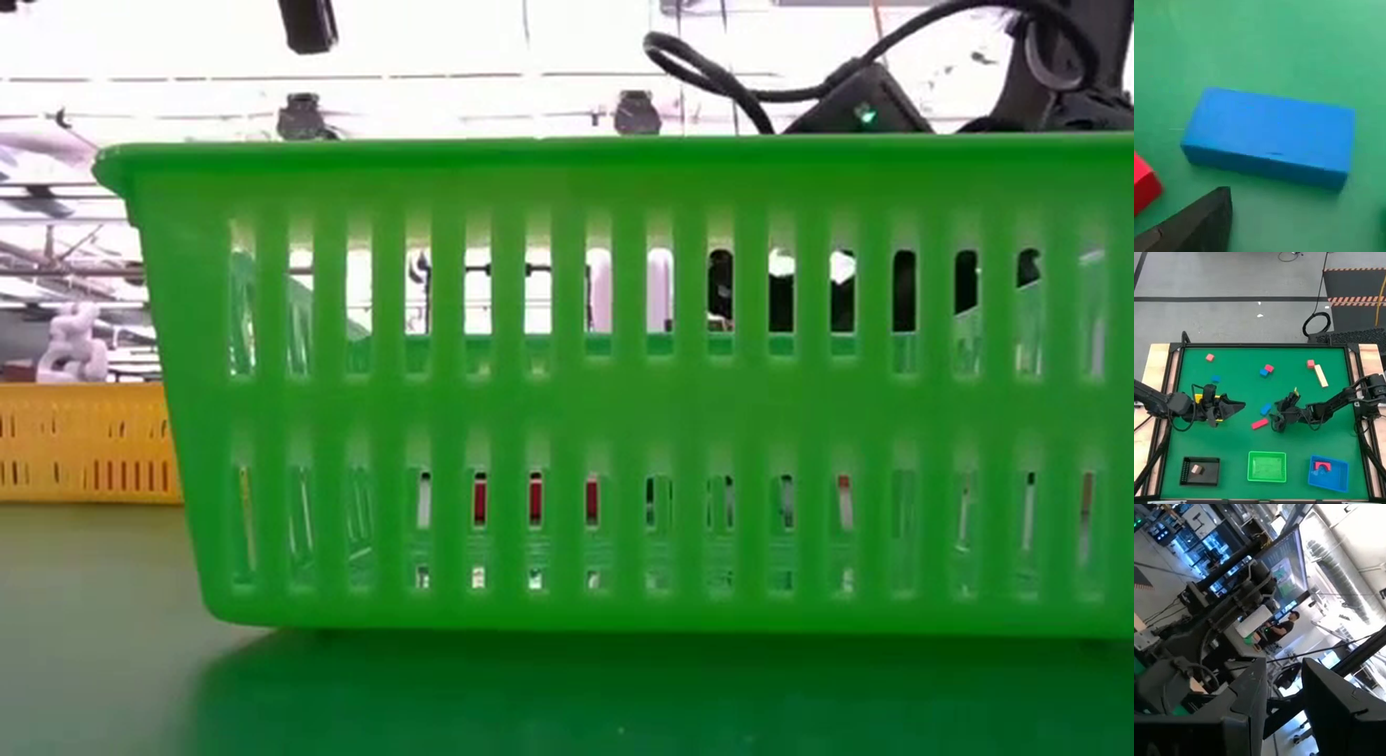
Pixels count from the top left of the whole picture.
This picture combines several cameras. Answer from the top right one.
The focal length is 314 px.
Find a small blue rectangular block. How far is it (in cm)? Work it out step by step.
Pixel: (1269, 139)
Opposite edges: (1190, 120), (1350, 151)
Apparent size = sqrt((1350 - 1190)^2 + (151 - 120)^2) = 163 px
True size: about 5.9 cm
Distance = focal length * true size / apparent size = 314 * 5.9 / 163 = 11.4 cm
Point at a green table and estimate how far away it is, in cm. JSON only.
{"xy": [1257, 27], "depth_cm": 17.6}
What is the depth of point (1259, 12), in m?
0.18
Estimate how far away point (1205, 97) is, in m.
0.12
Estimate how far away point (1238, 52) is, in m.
0.16
